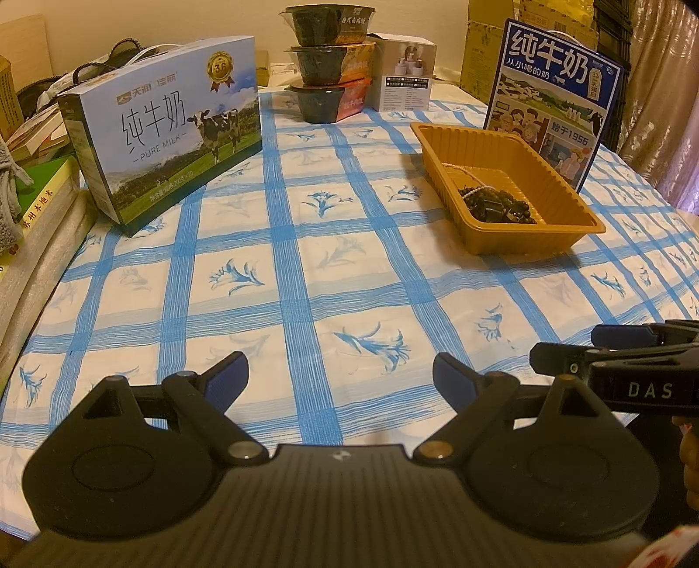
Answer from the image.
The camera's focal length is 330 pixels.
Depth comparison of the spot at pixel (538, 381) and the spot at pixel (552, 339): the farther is the spot at pixel (552, 339).
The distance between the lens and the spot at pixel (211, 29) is 0.85m.
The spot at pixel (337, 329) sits 0.27m from the camera.
